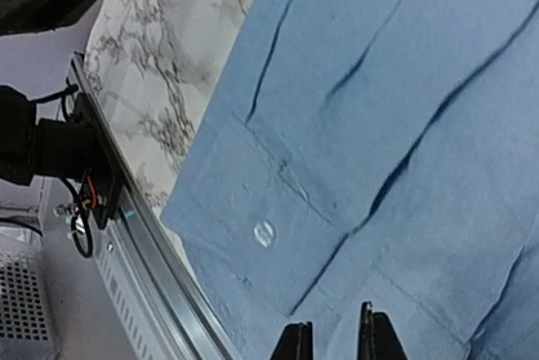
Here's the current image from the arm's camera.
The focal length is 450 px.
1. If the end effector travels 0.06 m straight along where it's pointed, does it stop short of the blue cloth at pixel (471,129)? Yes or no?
yes
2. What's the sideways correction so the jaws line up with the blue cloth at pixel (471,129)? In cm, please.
5.7 cm to the right
